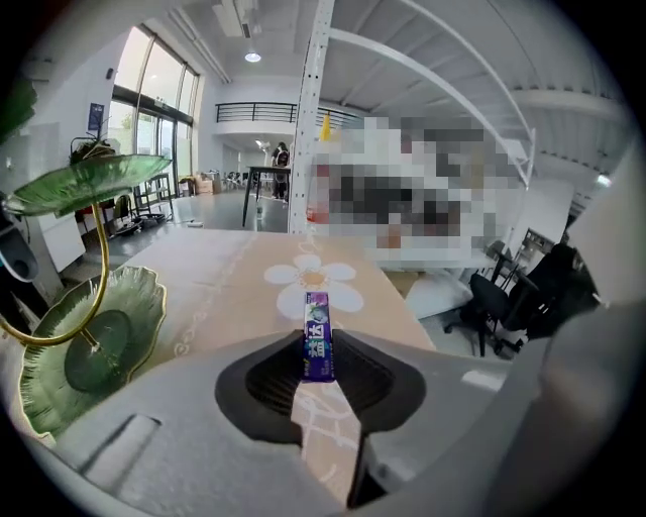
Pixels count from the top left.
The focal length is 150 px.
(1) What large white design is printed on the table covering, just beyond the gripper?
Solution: A flower
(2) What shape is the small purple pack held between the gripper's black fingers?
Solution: It is a slim rectangular block.
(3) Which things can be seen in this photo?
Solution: A gripper holding a small purple pack, a tiered green dish stand, a covered table, black office chairs, a dark table and tall windows are in view.
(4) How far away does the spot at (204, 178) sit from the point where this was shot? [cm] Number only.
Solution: 390.7
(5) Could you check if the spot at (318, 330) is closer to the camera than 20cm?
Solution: Yes
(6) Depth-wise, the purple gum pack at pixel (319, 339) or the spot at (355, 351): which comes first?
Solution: spot at (355, 351)
